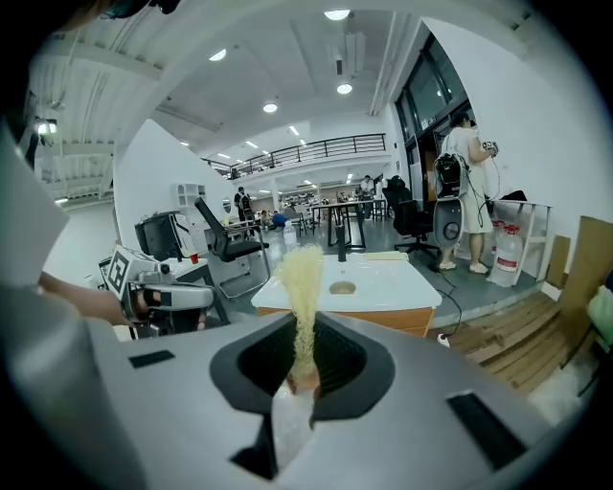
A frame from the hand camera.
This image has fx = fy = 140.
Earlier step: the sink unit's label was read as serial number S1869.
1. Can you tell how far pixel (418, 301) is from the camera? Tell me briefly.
The distance from the camera to pixel (418, 301) is 34.8 cm.
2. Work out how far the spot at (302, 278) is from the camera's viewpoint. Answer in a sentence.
From the look of it, the spot at (302, 278) is 10.1 cm from the camera.
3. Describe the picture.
A gripper holds a pale yellow, bristly object in front of a white sink in a large workshop-like room with chairs, tables and several people.
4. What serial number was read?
The serial number read was S1869.
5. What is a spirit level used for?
It is used to check whether a surface is level or upright.
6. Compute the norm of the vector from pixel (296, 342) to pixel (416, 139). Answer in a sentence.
Measured in 3D, the distance from pixel (296, 342) to pixel (416, 139) is 548.7 cm.
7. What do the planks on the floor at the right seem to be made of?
They seem to be made of wood.
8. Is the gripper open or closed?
Closed on an object
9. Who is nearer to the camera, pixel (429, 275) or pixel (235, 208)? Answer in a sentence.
Between pixel (429, 275) and pixel (235, 208), the one more in the foreground is pixel (429, 275).
